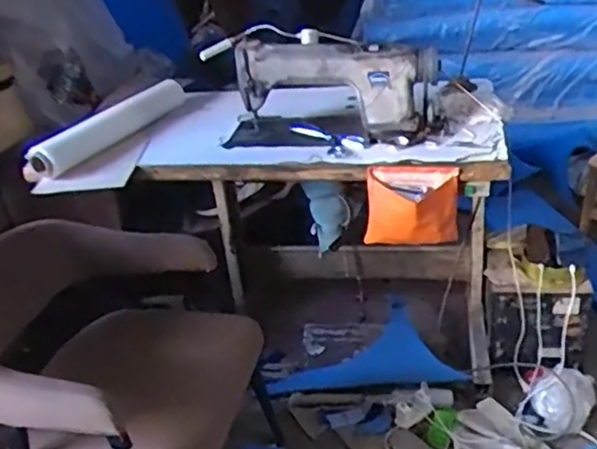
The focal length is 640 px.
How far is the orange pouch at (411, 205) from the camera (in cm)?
148.7
